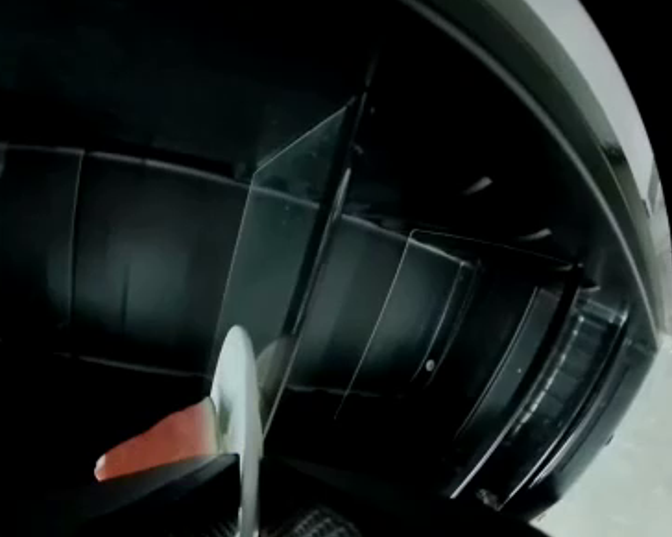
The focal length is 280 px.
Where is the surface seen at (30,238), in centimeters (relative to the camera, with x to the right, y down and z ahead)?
(-35.4, -5.6, 21.0)

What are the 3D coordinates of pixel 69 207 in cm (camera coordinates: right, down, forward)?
(-29.8, -8.8, 23.0)

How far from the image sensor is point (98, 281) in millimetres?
261

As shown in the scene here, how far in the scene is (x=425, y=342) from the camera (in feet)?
1.717

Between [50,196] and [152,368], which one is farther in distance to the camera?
[152,368]

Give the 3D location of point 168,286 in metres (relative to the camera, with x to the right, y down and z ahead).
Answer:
(-0.205, 0.018, 0.303)

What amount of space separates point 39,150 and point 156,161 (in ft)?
0.480

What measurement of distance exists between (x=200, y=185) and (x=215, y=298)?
14.2 cm

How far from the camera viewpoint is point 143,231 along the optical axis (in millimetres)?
278

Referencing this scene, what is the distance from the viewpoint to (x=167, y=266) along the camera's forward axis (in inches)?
11.74

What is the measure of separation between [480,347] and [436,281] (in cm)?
13.7

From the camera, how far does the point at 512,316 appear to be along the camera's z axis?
442 mm

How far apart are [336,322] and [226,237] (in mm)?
206

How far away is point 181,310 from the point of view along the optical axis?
1.038 feet

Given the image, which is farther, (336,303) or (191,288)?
(336,303)

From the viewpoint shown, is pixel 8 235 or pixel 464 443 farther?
pixel 464 443

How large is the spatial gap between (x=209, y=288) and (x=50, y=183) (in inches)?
9.39

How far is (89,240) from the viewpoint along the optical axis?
0.248 metres

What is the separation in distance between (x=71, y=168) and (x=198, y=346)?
0.280 meters

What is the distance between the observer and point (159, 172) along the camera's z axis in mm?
276

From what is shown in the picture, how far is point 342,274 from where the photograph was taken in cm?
40.7
